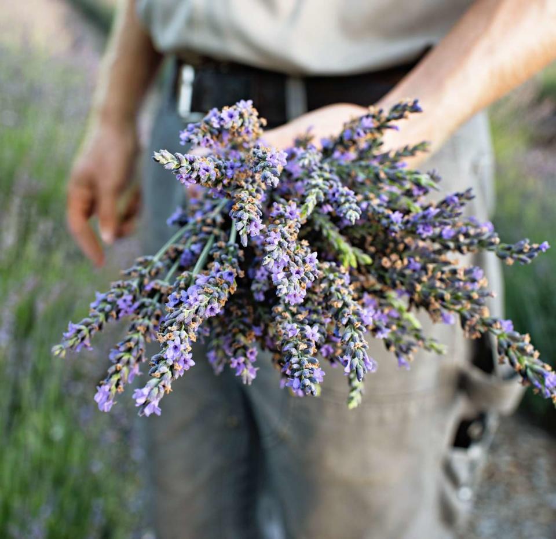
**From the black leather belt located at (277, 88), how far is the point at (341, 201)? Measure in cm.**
It comes to 36.9cm.

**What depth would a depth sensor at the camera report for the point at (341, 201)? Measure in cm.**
About 67.2cm.

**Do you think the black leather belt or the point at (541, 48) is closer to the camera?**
The point at (541, 48).

